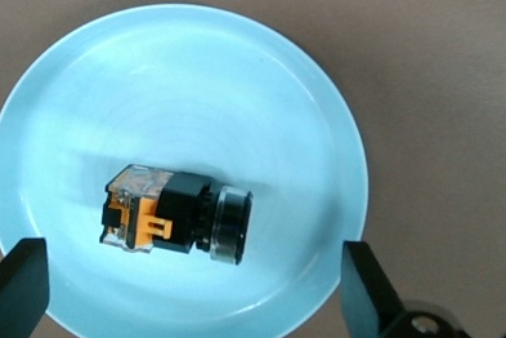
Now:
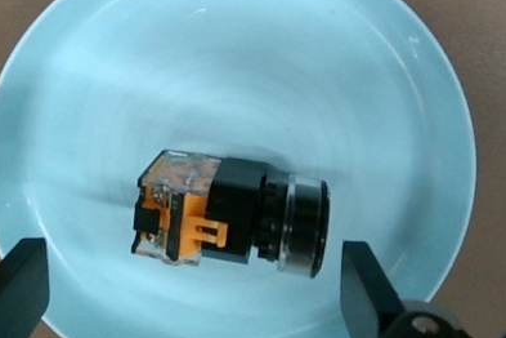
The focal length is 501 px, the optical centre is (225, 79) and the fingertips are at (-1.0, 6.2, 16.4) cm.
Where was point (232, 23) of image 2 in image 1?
[182, 68]
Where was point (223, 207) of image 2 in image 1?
[169, 209]
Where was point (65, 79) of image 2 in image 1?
[54, 107]
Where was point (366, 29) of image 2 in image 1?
[287, 75]
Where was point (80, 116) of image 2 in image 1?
[65, 137]
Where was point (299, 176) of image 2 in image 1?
[232, 186]
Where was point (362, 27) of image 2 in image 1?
[283, 74]
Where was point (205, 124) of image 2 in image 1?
[162, 145]
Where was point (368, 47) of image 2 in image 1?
[289, 89]
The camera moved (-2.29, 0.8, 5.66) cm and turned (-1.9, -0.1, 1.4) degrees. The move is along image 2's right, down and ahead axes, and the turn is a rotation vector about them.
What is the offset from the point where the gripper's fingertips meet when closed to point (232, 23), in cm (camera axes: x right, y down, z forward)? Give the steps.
In image 1: (182, 68)
Lens distortion: small
With the camera's turn undone = (182, 68) rotated by (1.9, 0.1, -1.4) degrees = (182, 52)
Disparity in x = 182 - 232 = -50 px
Pixels from centre = 182 - 225 = -43 px
Depth = (focal length × move right - pixels from centre × move ahead) / disparity = (501 × (-2.29) - (-43) × 5.66) / (-50) = (-1147.29 - (-243.38)) / (-50) = -903.91 / (-50) = 18.1 cm
Right of the camera = (x - centre x) × depth / focal length = (232 - 225) × 18.1 / 501 = 0.3 cm
Down from the camera = (y - centre y) × depth / focal length = (23 - 79) × 18.1 / 501 = -2.0 cm
Offset = (right, down, depth) - fingertips = (0.3, -2.0, 18.1) - (-1.0, 6.2, 16.4) = (1.3, -8.2, 1.7) cm
Is that point where the fingertips would close? no
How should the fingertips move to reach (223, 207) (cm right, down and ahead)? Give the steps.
In image 1: (169, 209)
Lens distortion: small
With the camera's turn undone = (169, 209) rotated by (1.9, 0.1, -1.4) degrees = (173, 193)
Disparity in x = 173 - 223 = -50 px
Pixels from centre = 173 - 225 = -52 px
Depth = (focal length × move right - pixels from centre × move ahead) / disparity = (501 × (-2.29) - (-52) × 5.66) / (-50) = (-1147.29 - (-294.32)) / (-50) = -852.97 / (-50) = 17.1 cm
Right of the camera = (x - centre x) × depth / focal length = (223 - 225) × 17.1 / 501 = -0.1 cm
Down from the camera = (y - centre y) × depth / focal length = (207 - 79) × 17.1 / 501 = 4.4 cm
Offset = (right, down, depth) - fingertips = (-0.1, 4.4, 17.1) - (-1.0, 6.2, 16.4) = (0.9, -1.8, 0.7) cm
Is that point where the fingertips would close? maybe
